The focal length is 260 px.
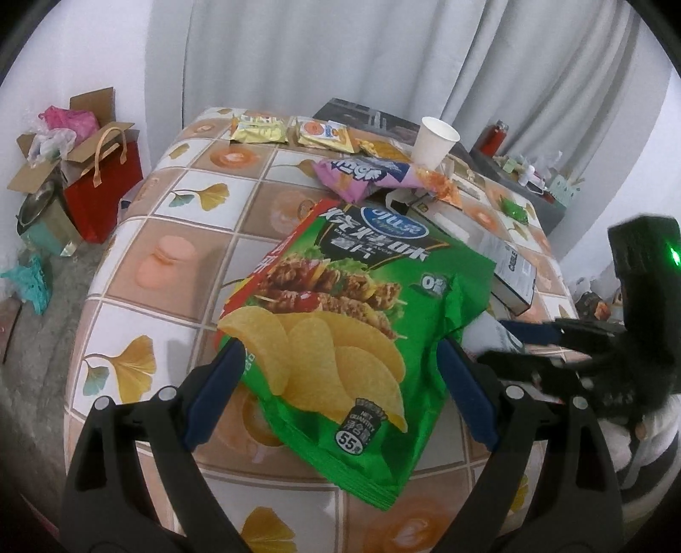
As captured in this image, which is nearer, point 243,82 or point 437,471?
point 437,471

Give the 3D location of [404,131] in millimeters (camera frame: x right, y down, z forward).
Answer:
(204, -455, 751)

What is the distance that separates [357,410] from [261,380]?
0.154ft

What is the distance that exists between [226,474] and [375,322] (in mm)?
127

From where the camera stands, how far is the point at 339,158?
14.77 inches

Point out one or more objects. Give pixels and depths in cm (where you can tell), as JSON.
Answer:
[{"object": "red bag", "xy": [106, 196]}, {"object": "purple snack bag", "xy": [367, 177], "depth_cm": 28.0}, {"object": "green chip bag", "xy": [340, 323], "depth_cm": 12.8}, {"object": "tiled tablecloth", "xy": [169, 272], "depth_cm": 18.1}, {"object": "white paper cup", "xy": [433, 141], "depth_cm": 37.7}]

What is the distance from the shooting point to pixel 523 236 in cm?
40.5

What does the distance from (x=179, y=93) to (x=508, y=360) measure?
1.326 m

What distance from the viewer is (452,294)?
0.465 feet

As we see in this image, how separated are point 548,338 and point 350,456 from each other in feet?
0.575

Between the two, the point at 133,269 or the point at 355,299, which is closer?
the point at 355,299

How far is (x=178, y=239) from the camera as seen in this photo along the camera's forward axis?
0.203m

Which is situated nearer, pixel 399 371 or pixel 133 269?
pixel 399 371

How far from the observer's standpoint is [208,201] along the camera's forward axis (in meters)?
0.245

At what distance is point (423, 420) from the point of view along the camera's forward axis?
3.98 inches

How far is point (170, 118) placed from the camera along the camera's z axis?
2.634ft

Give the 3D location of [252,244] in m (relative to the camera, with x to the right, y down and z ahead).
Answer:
(-0.081, -0.023, 0.225)

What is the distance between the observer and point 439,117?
86.5 cm
